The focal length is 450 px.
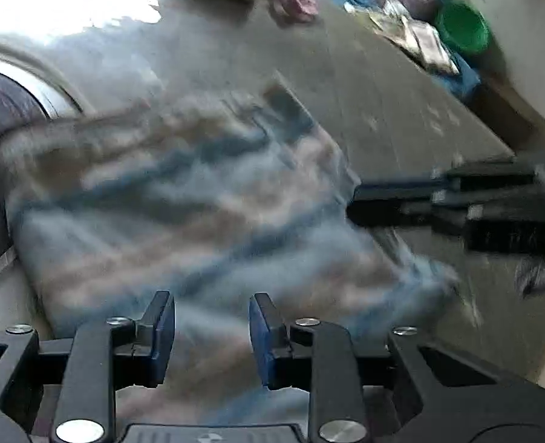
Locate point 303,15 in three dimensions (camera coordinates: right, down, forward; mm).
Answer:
(46, -263, 539)

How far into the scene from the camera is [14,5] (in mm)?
345

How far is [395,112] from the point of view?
456 mm

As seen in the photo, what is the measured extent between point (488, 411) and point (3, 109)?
31.5cm

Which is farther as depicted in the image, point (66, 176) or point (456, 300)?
point (456, 300)

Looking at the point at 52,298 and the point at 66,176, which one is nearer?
the point at 52,298

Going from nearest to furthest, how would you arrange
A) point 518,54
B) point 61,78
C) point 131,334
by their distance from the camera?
1. point 131,334
2. point 61,78
3. point 518,54

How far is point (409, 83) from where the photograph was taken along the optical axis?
1.731 feet

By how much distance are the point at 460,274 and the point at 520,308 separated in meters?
0.072

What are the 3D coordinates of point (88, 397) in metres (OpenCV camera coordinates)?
(-0.032, 0.032, 0.072)

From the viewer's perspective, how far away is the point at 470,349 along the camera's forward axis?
0.281m

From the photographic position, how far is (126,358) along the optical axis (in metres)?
0.094

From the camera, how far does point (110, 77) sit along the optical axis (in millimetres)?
324

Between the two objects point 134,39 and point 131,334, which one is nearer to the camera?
point 131,334

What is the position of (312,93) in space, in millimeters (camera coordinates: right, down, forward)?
(39, -120, 415)

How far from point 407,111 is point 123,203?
1.158 ft

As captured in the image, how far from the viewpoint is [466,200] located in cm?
20.3

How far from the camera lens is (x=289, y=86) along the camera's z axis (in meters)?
0.408

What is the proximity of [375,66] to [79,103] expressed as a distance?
1.204 feet

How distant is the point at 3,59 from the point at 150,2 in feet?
0.632

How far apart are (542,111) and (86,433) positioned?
80.66 inches

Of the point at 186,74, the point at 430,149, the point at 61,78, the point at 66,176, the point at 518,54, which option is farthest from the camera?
the point at 518,54

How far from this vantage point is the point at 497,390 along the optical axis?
0.072 m
